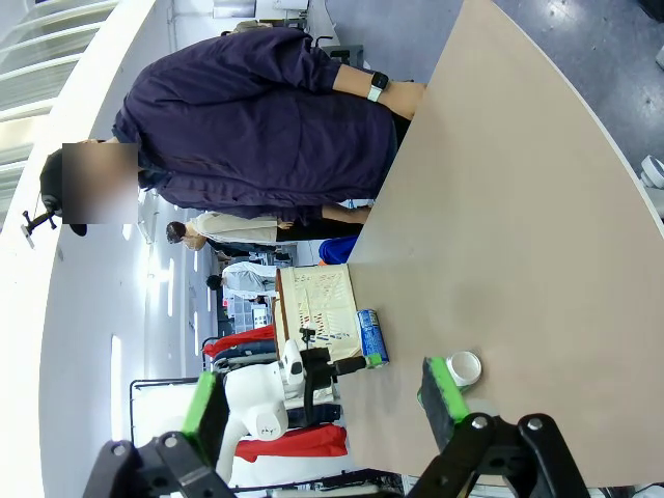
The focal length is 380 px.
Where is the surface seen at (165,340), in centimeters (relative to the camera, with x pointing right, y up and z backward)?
(-276.8, -139.9, -568.7)

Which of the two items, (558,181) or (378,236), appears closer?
(558,181)

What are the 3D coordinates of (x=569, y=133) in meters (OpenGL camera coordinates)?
(0.230, 0.120, -0.298)

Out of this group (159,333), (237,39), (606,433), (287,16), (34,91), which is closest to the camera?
(606,433)

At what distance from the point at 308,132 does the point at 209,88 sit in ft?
0.759

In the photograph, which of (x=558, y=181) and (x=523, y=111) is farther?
(x=523, y=111)

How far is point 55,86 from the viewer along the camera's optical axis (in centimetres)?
308.6

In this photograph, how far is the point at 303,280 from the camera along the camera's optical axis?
40.60 inches

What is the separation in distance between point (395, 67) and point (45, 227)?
2.769m

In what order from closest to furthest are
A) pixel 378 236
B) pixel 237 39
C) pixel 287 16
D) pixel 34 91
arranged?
pixel 237 39 → pixel 378 236 → pixel 34 91 → pixel 287 16

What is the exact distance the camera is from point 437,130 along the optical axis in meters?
0.542

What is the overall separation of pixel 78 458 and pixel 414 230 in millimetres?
2917

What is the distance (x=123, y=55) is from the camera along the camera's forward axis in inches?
119.62

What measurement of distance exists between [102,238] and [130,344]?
1406 mm

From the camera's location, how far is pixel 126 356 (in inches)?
147.25

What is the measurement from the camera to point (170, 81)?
2.215ft

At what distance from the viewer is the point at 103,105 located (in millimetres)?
2657

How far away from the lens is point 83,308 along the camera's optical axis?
268.8 cm

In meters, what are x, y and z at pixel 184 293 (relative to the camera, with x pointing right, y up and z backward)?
(-2.446, -0.603, -5.837)

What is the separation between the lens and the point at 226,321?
22.281ft

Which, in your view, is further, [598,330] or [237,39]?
[237,39]

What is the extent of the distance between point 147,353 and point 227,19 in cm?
488.3

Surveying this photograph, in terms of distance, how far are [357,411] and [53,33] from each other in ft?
16.946
